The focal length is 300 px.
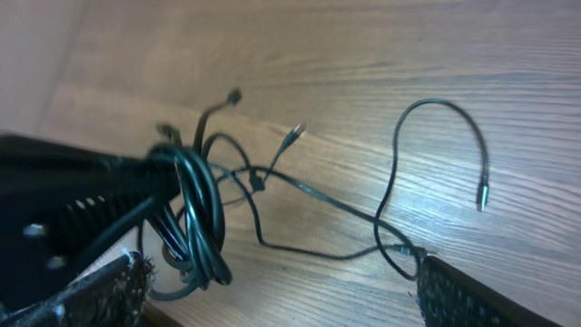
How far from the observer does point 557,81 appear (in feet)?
1.081

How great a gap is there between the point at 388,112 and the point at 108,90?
25.05 inches

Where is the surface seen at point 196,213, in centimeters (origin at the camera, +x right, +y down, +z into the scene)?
(-4.0, 2.3, 13.0)

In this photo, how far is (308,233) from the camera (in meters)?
0.411

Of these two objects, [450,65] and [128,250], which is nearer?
[450,65]

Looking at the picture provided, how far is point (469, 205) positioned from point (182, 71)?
548mm

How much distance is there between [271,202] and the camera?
0.446 m

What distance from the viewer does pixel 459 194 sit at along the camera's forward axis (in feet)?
1.131

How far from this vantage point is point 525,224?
313 millimetres

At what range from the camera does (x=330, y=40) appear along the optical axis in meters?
0.465

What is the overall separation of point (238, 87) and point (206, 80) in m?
0.080

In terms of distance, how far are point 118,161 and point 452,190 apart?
348 mm

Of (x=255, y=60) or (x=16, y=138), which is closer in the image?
(x=16, y=138)

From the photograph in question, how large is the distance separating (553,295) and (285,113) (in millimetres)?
386

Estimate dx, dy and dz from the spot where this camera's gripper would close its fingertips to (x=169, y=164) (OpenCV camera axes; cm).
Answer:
(-6.2, -3.3, 6.0)

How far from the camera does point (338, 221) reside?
0.398 metres

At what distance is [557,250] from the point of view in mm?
298

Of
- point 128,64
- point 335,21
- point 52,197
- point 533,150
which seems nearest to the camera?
point 52,197

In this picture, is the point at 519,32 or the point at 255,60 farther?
the point at 255,60

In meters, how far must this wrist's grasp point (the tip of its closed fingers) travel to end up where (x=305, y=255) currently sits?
0.326

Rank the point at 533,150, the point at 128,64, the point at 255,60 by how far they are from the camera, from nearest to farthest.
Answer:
the point at 533,150 < the point at 255,60 < the point at 128,64

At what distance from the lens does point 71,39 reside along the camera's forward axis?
32.15 inches

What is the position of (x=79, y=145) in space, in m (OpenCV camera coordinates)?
(-0.491, -0.038, 0.687)

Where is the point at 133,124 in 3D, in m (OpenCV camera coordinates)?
(-0.326, -0.078, 0.619)

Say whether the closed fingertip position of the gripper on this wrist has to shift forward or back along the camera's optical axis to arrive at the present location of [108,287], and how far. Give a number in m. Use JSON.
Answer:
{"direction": "back", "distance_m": 0.023}

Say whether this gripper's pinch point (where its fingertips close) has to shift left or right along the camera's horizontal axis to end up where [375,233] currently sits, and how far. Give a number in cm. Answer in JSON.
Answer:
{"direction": "right", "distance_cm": 11.1}

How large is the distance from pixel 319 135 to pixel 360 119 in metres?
0.064
